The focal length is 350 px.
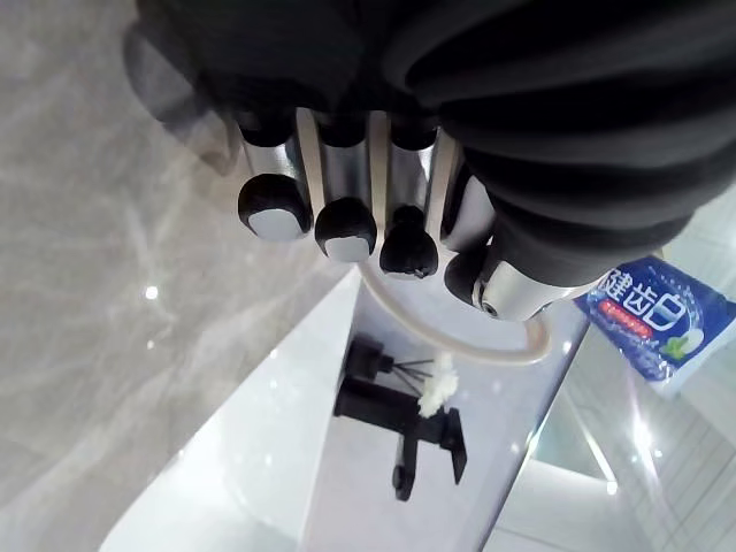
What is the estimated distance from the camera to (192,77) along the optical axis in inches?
3.41

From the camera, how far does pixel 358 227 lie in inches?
3.79

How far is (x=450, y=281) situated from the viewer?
112 mm

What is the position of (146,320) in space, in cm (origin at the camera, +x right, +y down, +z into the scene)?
(-5.5, 0.8, 8.2)

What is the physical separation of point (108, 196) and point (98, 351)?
1.26 inches

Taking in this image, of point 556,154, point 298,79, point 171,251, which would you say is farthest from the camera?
point 171,251

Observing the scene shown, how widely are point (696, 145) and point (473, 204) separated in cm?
4.8

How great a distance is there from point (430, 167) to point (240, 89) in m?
0.051

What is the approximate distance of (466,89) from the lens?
50mm

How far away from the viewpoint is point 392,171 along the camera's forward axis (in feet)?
0.334

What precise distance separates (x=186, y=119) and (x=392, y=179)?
2.22 inches

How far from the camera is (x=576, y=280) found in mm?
69

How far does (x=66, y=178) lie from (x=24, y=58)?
1.9 cm

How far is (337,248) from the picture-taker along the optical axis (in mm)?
100

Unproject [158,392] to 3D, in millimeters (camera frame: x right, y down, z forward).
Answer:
(-47, 23, 75)

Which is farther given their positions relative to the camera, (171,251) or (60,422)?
(171,251)

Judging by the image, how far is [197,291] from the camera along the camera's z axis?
0.320 ft

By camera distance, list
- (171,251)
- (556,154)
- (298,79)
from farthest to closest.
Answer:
(171,251) > (298,79) > (556,154)

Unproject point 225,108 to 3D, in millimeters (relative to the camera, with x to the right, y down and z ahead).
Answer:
(-43, -50, 97)

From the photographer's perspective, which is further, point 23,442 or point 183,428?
point 183,428

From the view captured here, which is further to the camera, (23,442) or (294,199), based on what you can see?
(294,199)

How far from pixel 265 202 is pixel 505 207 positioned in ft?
0.192

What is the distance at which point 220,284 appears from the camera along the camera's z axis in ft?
0.343
